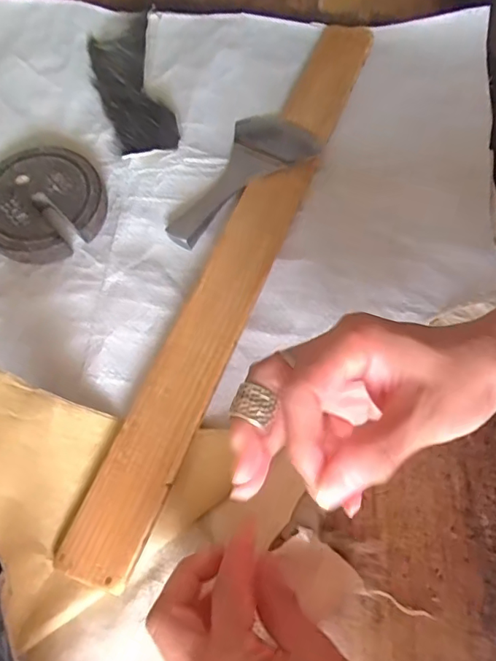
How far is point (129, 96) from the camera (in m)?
0.451
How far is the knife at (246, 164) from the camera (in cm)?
42.2
